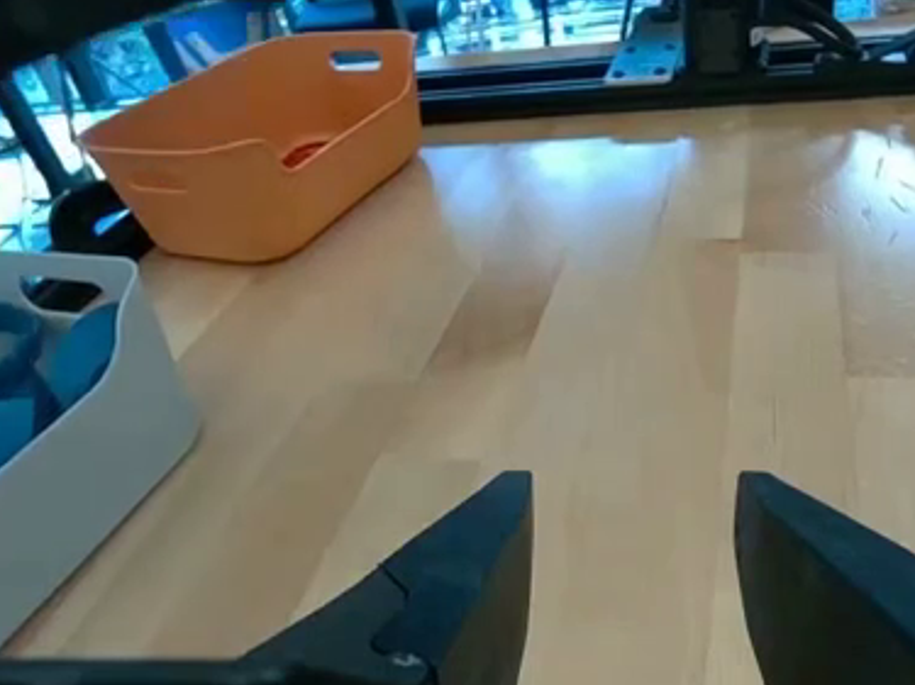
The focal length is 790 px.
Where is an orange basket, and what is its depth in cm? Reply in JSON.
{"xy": [252, 152], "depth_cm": 42.1}
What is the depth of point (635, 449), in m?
0.304
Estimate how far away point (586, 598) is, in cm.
25.5
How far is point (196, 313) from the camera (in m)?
0.437
